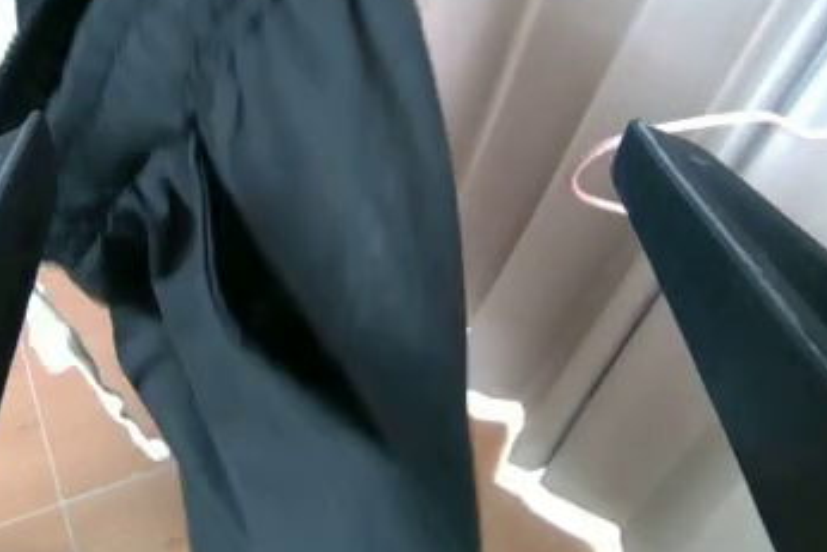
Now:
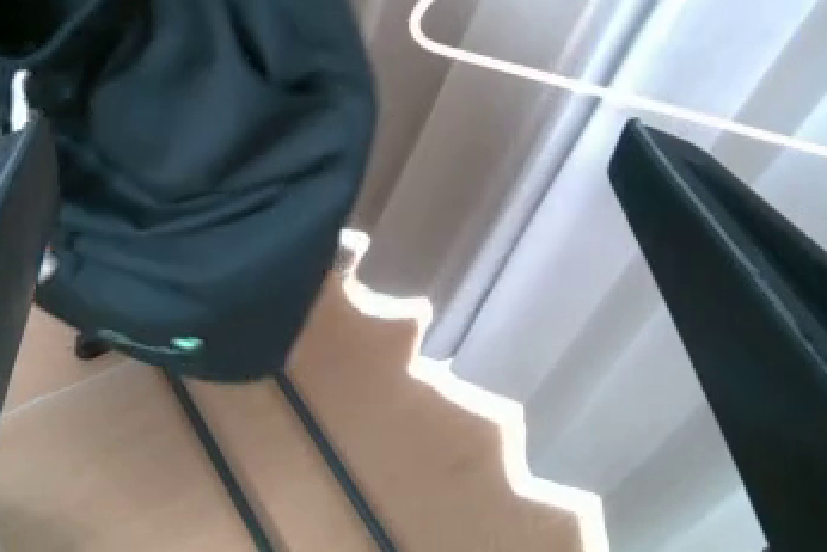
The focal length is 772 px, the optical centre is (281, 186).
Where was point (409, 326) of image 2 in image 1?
[500, 430]
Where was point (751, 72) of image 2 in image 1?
out of view
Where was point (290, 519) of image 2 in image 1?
out of view
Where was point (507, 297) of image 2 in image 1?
[608, 410]
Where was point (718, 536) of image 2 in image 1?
out of view
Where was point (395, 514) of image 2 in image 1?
out of view
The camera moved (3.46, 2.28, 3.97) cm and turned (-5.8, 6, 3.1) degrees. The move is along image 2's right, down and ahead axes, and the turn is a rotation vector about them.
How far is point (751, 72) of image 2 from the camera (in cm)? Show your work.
Match in image 1: out of view, so can't triangulate
Estimated depth ≈ 74.8 cm
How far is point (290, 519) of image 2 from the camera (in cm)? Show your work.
Match in image 1: out of view, so can't triangulate
Estimated depth ≈ 110.5 cm
